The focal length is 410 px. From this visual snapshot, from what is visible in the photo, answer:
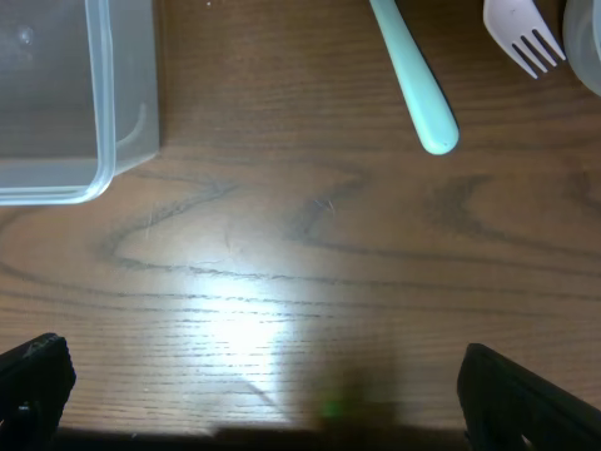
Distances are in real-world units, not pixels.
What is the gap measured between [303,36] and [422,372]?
9.39 inches

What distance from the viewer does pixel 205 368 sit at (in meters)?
0.30

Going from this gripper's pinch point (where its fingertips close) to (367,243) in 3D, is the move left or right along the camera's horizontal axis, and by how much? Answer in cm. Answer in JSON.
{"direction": "right", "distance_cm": 5.3}

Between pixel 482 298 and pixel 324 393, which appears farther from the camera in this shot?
pixel 324 393

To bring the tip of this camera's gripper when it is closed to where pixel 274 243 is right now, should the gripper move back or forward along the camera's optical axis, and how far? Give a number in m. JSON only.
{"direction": "forward", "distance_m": 0.180}

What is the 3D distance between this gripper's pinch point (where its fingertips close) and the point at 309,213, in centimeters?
18.1

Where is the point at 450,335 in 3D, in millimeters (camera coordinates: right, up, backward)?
(101, -75, -289)

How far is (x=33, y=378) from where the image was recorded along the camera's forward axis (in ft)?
0.25

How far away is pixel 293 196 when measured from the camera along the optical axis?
267mm

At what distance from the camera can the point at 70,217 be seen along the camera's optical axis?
27.1 cm

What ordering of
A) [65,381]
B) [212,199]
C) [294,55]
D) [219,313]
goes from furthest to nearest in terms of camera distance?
[219,313], [212,199], [294,55], [65,381]

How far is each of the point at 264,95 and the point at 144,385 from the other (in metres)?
0.23

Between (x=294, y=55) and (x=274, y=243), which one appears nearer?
(x=294, y=55)

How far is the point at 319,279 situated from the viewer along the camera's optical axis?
11.04 inches

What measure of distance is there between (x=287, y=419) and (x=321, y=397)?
0.105 ft

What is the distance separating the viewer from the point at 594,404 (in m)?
0.30

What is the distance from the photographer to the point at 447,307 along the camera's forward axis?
284 millimetres

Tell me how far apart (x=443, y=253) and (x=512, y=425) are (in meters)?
0.20

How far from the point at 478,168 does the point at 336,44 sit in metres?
0.12

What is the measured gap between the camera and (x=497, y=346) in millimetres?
291

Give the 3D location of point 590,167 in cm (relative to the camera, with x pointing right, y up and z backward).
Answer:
(17.3, 3.5, -26.1)

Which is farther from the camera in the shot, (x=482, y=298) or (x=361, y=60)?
(x=482, y=298)

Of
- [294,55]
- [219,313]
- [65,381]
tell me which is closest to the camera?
[65,381]

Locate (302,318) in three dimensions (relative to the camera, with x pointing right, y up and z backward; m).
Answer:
(0.001, -0.066, -0.288)

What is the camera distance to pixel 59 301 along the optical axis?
28.7 centimetres

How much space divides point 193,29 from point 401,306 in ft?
0.73

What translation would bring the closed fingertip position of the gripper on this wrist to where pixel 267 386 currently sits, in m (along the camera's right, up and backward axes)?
(-0.015, -0.086, -0.208)
